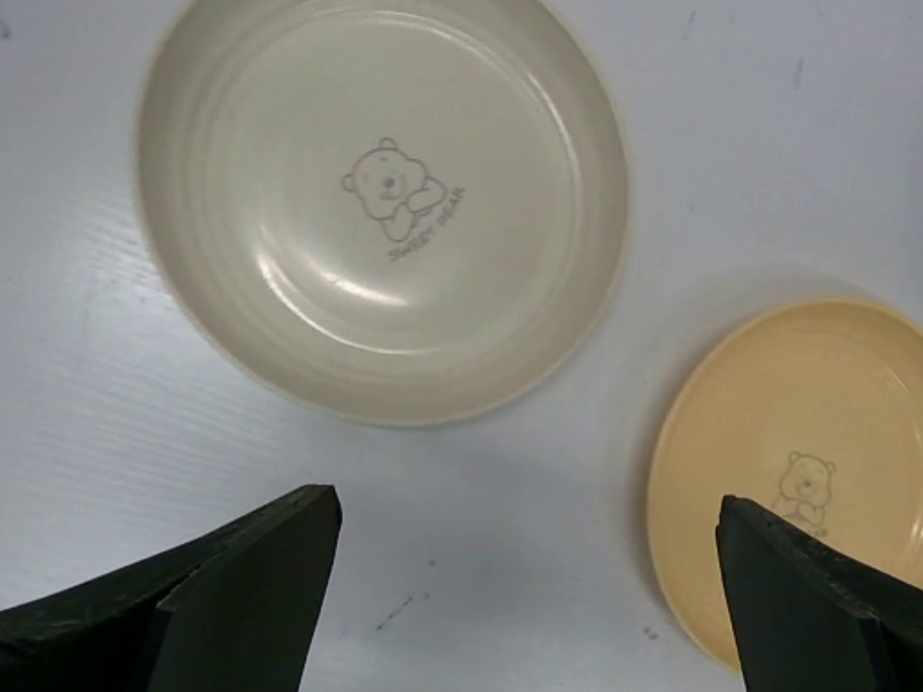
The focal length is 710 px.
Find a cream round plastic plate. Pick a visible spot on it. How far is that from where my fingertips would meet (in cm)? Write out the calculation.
Where the fingertips would meet: pixel (522, 507), depth ≈ 14.9 cm
Cream round plastic plate: pixel (384, 173), depth ≈ 30.4 cm
Ahead = object depth − fingertip depth = 30.4 − 14.9 = 15.5 cm
Right of the fingertips ≈ -6.6 cm
Down from the fingertips ≈ -12.7 cm
Straight-line distance = √(ahead² + right² + down²) = √(15.5² + (-6.6)² + (-12.7)²) = 21.1 cm
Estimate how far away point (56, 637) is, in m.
0.071
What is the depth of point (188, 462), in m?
0.293
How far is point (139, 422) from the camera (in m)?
0.287
